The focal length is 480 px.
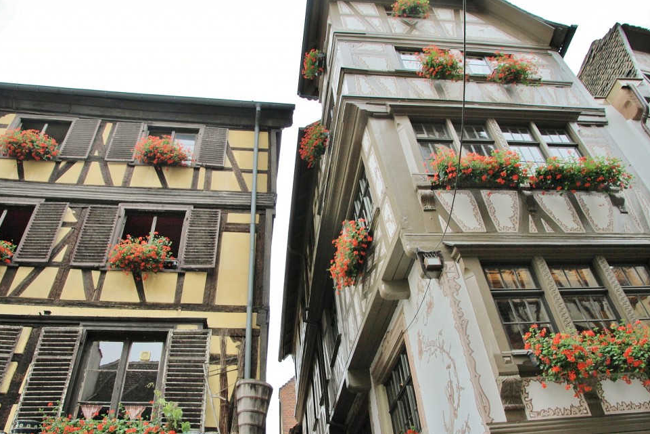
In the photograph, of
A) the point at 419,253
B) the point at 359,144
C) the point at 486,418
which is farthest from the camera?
the point at 359,144

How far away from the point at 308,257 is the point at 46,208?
7.80 meters

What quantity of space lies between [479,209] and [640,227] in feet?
8.87

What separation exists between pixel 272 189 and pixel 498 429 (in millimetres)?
7532

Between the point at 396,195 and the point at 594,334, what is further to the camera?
the point at 396,195

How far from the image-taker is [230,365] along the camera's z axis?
852 centimetres

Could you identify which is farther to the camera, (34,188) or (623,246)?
(34,188)

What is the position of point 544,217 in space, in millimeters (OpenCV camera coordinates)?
(3284, 10, 7245)

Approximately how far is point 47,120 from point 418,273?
10244 mm

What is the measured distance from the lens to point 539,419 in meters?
5.22

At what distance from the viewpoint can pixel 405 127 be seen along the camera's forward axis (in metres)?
8.41

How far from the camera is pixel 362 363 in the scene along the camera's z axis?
9.59 m

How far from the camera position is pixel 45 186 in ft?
34.6

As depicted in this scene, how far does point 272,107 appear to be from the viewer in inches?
496

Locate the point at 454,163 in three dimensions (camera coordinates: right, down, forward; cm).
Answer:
(194, -80, 723)

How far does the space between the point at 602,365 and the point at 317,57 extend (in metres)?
10.3

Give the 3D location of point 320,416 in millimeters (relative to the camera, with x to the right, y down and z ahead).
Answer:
(-138, 5699, 13837)

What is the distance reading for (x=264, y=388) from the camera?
7715 millimetres

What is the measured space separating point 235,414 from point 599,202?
22.0 feet

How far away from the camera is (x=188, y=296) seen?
931 cm

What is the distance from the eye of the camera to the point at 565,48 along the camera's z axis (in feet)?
38.5

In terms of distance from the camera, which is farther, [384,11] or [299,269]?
[299,269]

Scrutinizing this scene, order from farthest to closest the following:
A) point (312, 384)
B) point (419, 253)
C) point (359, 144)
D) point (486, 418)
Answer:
point (312, 384) → point (359, 144) → point (419, 253) → point (486, 418)
